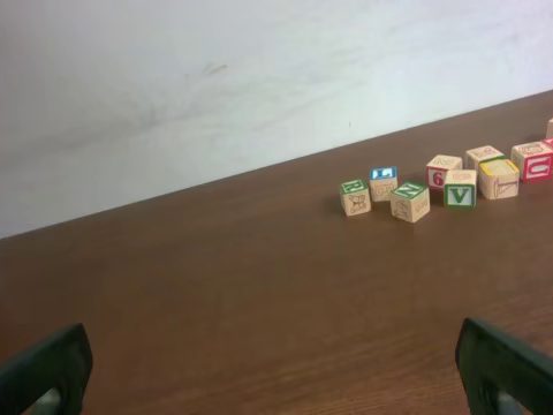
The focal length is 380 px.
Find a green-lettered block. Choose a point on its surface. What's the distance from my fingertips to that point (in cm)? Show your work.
Where the fingertips would meet: at (272, 341), depth ≈ 9.5 cm
Green-lettered block: at (410, 201), depth ≈ 39.1 cm
Ahead = object depth − fingertip depth = 39.1 − 9.5 = 29.6 cm
Right of the fingertips ≈ 14.2 cm
Down from the fingertips ≈ -4.1 cm
Straight-line distance = √(ahead² + right² + down²) = √(29.6² + 14.2² + (-4.1)²) = 33.1 cm
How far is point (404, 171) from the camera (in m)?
0.50
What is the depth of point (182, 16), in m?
0.51
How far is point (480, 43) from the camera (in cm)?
55.7
